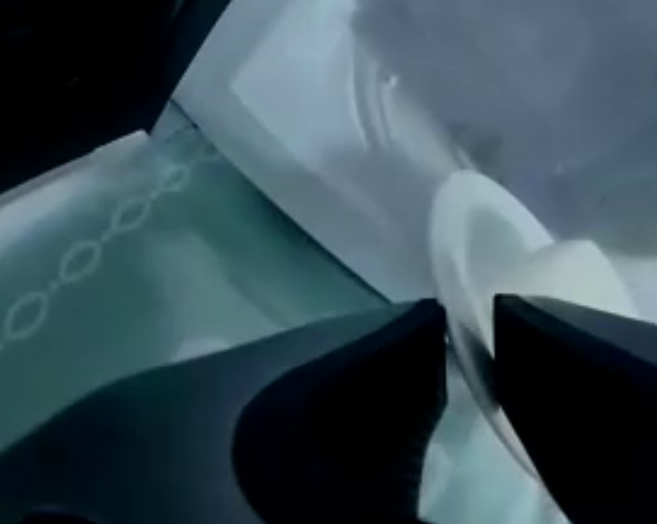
Order pixel column 231, row 27 and pixel column 158, row 200 by distance to the camera: which is closest? Return JSON.

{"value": "pixel column 231, row 27"}

Between pixel column 323, row 263 and pixel column 403, row 229, how far is it? Give it in centimeters. Return JSON.

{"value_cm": 5.2}

Distance from camera to pixel column 403, row 229: does it exceed 36 cm? Return JSON.

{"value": false}

distance from camera to pixel column 568, row 195? Give it in centimeters. Return JSON.

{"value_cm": 33.0}

Say the depth of pixel column 643, row 27. Give it in centimeters. Return JSON.

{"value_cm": 18.8}

